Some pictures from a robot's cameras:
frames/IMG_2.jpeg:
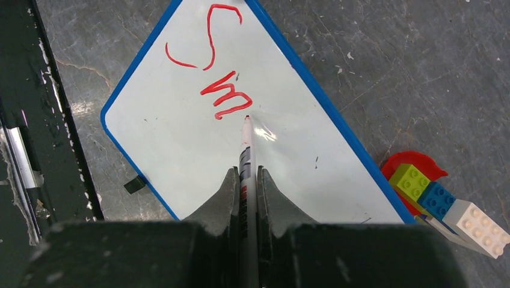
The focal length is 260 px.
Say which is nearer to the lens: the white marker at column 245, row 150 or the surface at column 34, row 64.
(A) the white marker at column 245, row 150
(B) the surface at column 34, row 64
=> (A)
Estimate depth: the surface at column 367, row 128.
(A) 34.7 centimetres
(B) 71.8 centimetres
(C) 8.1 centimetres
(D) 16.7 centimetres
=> (A)
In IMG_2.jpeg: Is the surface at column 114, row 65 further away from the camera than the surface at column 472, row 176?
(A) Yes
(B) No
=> (B)
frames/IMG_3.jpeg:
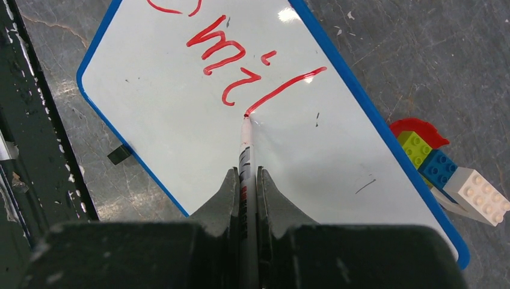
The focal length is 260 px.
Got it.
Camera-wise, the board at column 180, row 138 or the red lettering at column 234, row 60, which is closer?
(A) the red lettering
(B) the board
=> (A)
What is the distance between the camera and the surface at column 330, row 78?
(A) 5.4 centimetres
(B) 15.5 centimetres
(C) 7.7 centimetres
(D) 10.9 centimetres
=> (B)
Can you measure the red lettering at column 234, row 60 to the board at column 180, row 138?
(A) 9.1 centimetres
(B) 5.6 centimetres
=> (A)
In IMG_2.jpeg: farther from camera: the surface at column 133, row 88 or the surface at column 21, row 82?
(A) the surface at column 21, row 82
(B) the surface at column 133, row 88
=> (A)
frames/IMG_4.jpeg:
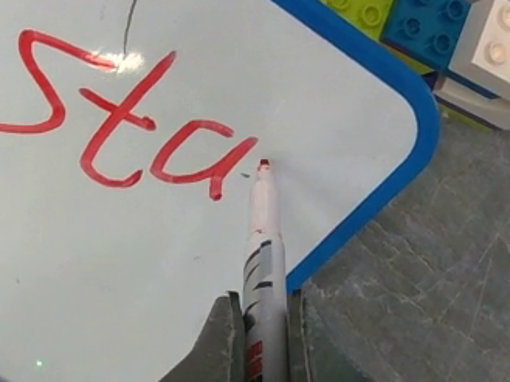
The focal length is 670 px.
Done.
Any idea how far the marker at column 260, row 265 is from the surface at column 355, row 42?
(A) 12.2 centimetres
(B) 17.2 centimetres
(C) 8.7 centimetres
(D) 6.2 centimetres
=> (D)
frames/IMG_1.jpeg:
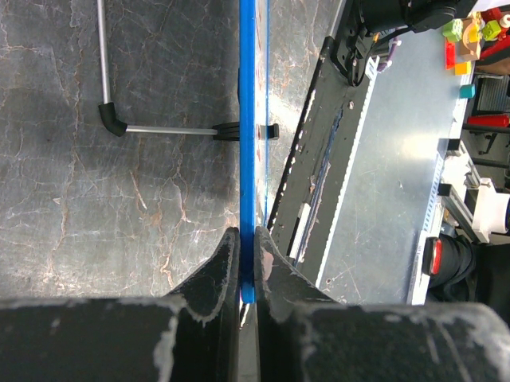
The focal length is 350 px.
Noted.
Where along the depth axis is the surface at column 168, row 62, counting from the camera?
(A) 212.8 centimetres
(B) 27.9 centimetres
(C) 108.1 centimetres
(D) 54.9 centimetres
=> (B)
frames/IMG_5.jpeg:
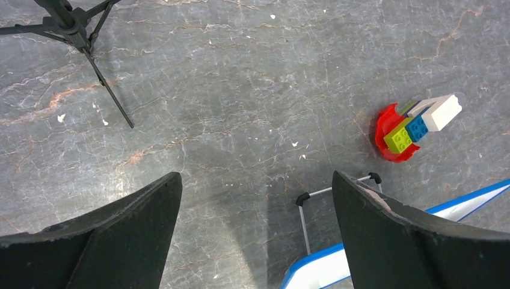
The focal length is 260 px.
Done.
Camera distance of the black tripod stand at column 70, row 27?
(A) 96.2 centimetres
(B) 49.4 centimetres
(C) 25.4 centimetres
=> (C)
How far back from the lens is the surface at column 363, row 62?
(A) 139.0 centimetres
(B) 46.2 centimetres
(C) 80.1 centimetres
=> (B)
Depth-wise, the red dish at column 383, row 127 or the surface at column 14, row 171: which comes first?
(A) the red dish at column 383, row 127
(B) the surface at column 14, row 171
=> (B)
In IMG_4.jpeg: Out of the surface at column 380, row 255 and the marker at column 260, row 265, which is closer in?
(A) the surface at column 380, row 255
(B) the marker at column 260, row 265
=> (B)
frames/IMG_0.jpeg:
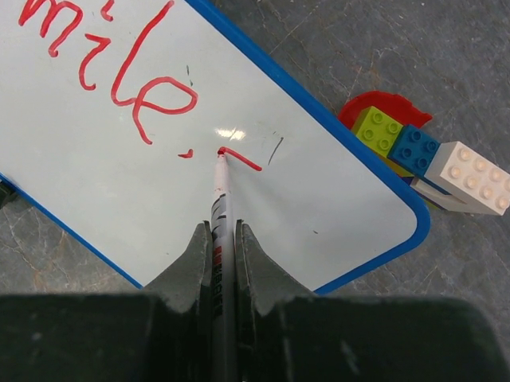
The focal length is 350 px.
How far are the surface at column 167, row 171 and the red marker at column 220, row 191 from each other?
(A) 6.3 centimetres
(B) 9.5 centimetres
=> (A)
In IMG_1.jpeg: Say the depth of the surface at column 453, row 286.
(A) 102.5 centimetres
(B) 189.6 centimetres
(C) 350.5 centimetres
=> (A)
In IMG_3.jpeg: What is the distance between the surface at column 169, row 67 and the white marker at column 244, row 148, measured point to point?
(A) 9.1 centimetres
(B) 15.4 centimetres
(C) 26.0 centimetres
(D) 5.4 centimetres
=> (A)
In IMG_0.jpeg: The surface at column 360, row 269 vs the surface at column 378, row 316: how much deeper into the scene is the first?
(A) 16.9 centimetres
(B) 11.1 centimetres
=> (A)
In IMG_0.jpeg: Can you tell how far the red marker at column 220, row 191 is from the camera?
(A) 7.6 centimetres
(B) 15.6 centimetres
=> (B)
